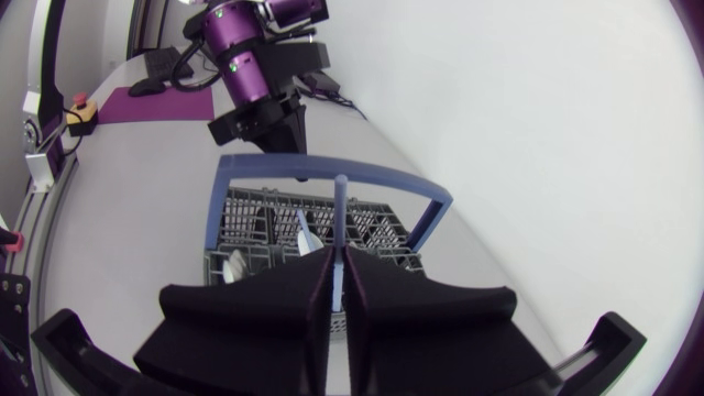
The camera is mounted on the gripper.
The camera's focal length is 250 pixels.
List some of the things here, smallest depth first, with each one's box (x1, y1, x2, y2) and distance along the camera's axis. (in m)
1. black computer mouse: [129, 78, 166, 97]; 0.518 m
2. purple mouse pad: [99, 87, 215, 124]; 0.543 m
3. black keyboard: [144, 46, 194, 81]; 0.686 m

